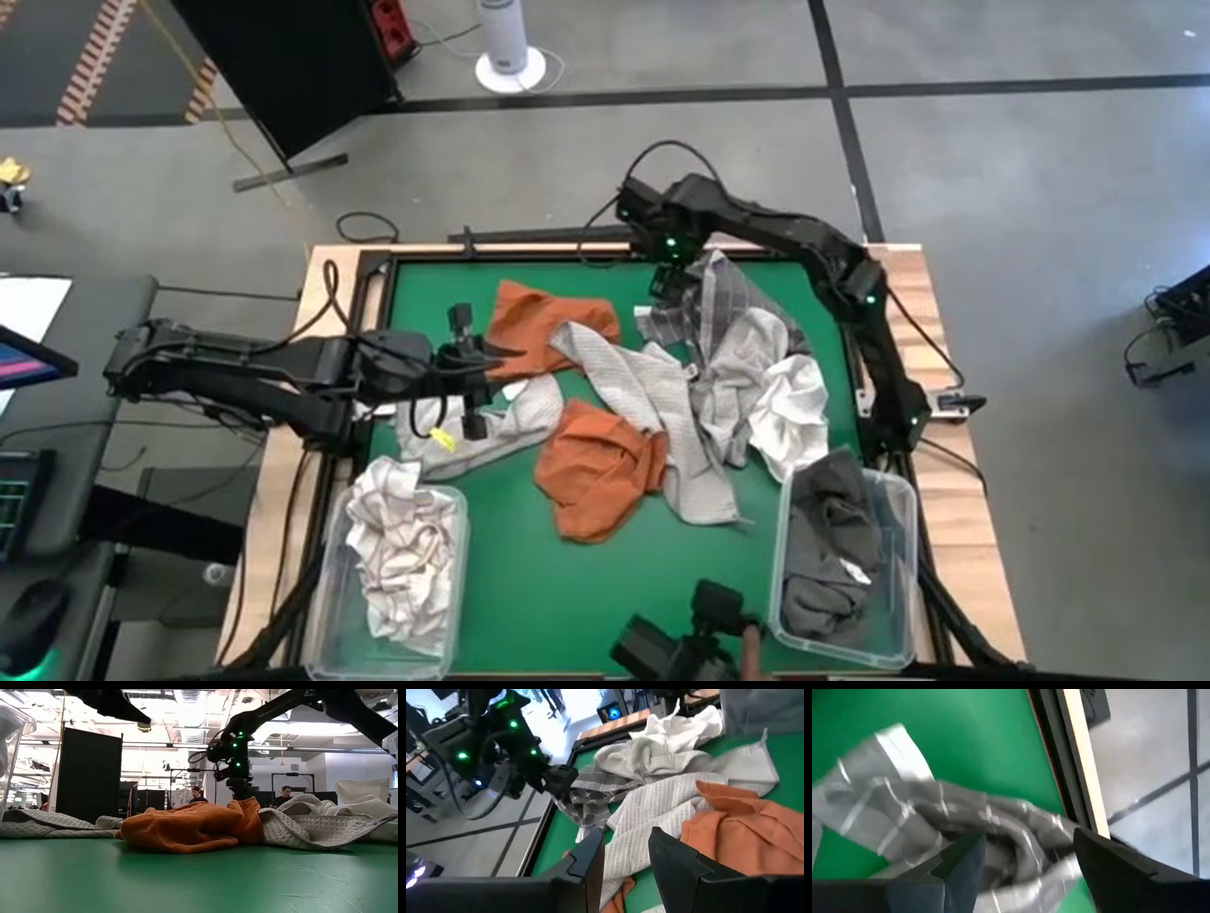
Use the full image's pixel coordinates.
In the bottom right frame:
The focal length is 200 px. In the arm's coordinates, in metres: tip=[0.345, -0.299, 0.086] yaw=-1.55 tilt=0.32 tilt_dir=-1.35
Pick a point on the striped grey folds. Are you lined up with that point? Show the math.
Striped grey folds: at (967, 823)
Where the gripper would land: (1008, 807)
Error right in the picture ≈ -0.031 m
Error up in the picture ≈ -0.008 m
Picture right, in the arm's axes = (cos(yaw), sin(yaw)) = (cos(-1.55), sin(-1.55)) = (0.021, -1.000)
Picture up, in the arm's axes = (-sin(yaw), cos(yaw)) = (1.000, 0.021)
Move = error right × picture right + error up × picture up = -0.031 × (0.021, -1.000) + (-0.008) × (1.000, 0.021) = (-0.009, 0.031) m
Goal = tip + move = (0.345, -0.299) + (-0.009, 0.031) = (0.336, -0.268) m
Length of the move = √((-0.009)² + 0.031²) = 0.032 m
Lined up (within 0.02 m)? 0.032 ≥ 0.02, so no
